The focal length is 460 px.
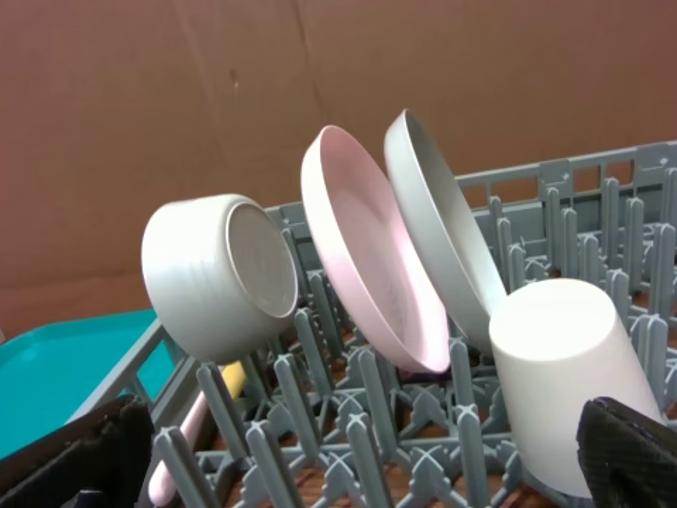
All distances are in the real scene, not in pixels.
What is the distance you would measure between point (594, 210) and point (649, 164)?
0.222 feet

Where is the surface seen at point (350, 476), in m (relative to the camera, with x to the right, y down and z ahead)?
(0.007, 0.127, 0.262)

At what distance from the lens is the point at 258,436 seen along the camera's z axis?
0.23 m

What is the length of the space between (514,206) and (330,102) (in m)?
0.26

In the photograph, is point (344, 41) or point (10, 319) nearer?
point (344, 41)

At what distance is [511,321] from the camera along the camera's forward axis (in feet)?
0.69

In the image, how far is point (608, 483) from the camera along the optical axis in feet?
0.27

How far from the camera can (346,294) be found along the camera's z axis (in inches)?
9.29

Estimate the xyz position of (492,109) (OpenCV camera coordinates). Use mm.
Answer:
(185, -173, 537)

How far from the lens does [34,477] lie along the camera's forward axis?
6.5cm

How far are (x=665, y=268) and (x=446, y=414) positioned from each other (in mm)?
197

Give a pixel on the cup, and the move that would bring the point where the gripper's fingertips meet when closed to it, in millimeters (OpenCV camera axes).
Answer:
[573, 374], offset (92, 16, 89)

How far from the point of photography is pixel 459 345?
246mm

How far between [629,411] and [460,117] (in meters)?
0.52

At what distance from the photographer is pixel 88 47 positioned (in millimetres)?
607

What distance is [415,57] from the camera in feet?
1.74

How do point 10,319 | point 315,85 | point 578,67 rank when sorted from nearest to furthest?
point 578,67, point 315,85, point 10,319

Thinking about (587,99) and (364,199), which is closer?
(364,199)
